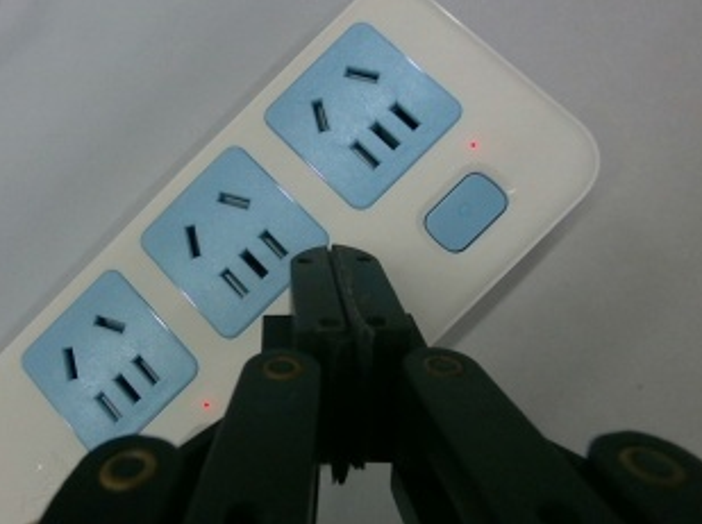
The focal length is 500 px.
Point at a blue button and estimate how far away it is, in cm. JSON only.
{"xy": [466, 209], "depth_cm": 11.0}
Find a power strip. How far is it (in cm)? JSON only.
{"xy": [264, 255], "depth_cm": 11.5}
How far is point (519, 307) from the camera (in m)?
0.135
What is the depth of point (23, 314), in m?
0.155
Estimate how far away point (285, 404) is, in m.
0.061
